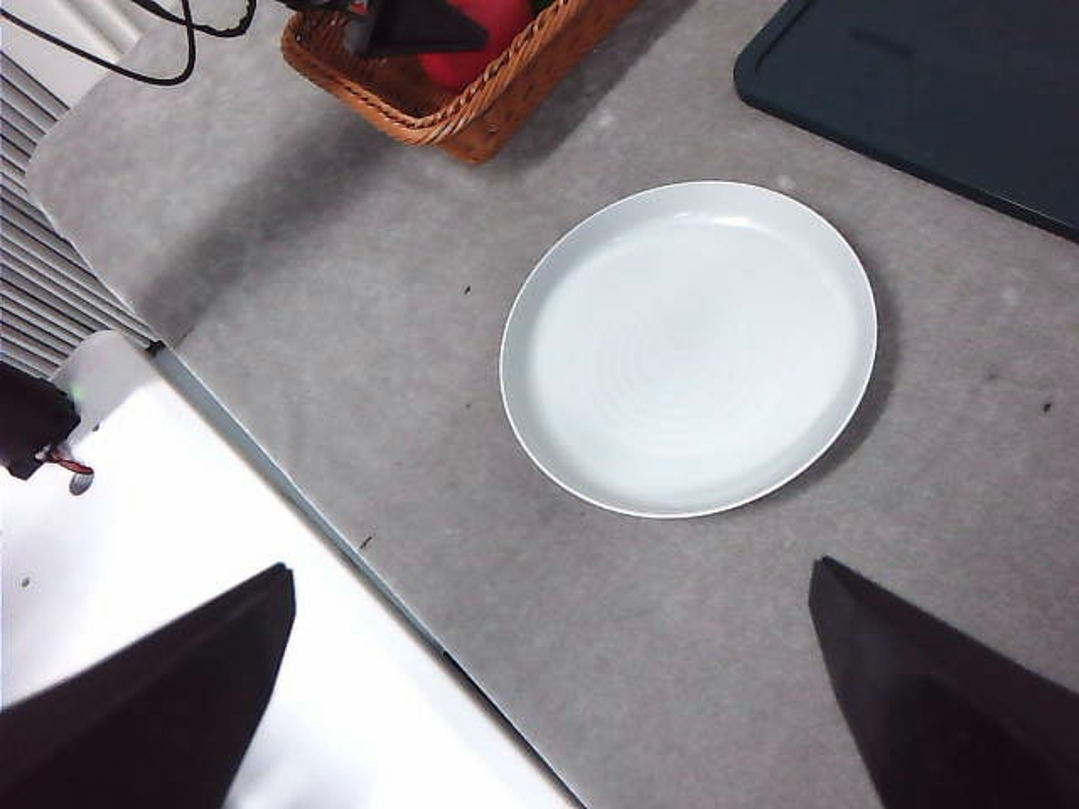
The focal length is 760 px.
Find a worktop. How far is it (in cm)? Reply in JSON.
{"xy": [339, 337], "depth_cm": 47.6}
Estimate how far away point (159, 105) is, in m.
0.651
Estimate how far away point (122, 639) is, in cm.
43.8
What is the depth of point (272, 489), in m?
0.448
